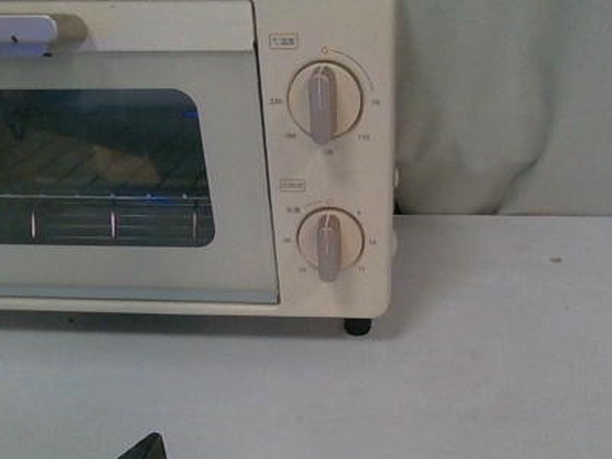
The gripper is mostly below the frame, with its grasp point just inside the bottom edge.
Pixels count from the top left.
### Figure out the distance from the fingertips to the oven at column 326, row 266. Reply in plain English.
Around 227 millimetres to the oven at column 326, row 266.

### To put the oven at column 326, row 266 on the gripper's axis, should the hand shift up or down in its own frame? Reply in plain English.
Shift down.

